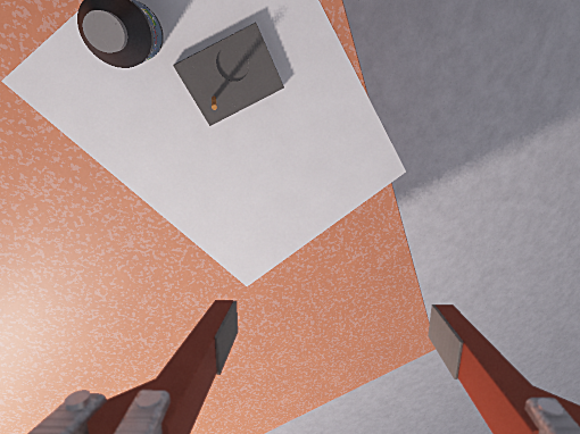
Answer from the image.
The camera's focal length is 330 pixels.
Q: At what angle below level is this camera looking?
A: 60 deg
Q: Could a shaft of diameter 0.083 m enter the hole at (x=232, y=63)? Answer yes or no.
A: No
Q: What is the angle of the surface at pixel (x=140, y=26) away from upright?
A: 32 deg
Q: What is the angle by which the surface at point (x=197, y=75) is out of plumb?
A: 90 deg
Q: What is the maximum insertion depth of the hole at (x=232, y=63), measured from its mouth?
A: 0.003 m
